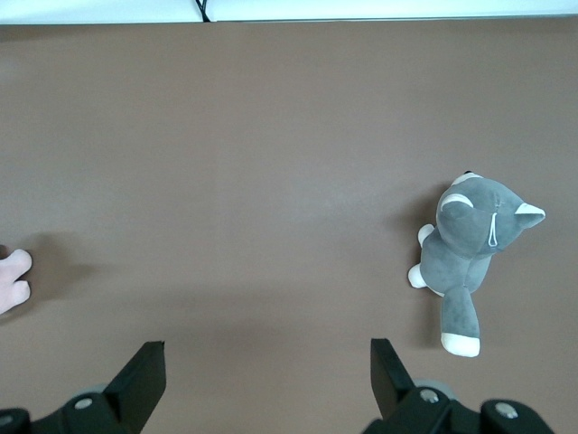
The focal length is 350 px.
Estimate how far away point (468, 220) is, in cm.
47.3
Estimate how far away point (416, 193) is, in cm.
62.1
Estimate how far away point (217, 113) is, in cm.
63.0
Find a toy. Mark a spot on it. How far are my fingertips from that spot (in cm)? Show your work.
Where the fingertips would meet: at (268, 345), depth ≈ 16.4 cm
Toy: at (14, 291), depth ≈ 58.8 cm
Forward = object depth - fingertip depth = 58.8 - 16.4 = 42.4 cm
Right of the fingertips ≈ -45.8 cm
Down from the fingertips ≈ 6.4 cm
Distance = √(forward² + right² + down²) = √(42.4² + (-45.8)² + 6.4²) = 62.7 cm
